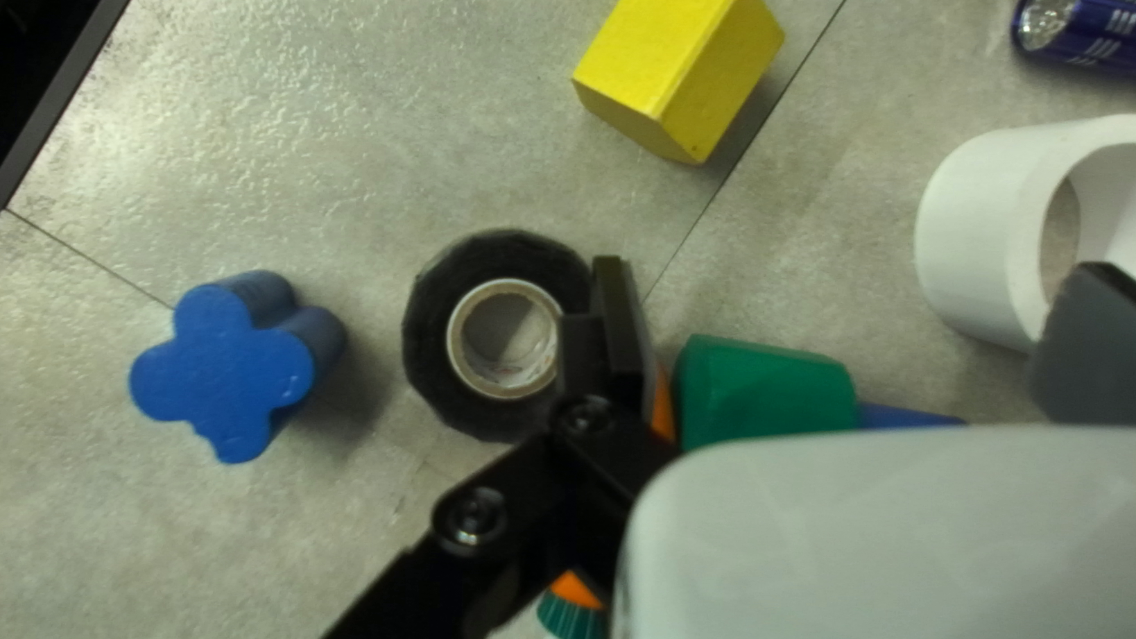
- Interpolating halfway from the yellow block at [671, 50] toward the blue clover-shaped block at [222, 369], is the new point to the left or right of where you started?
- Left.
- With the origin at the black tape roll and x increasing to the right in the image, is the blue clover-shaped block at [222, 369]'s x coordinate positive or negative?
- Negative.
- Would a robot be mistaken if it reported that the yellow block at [671, 50] appears left of the black tape roll in the camera image?
- Yes.
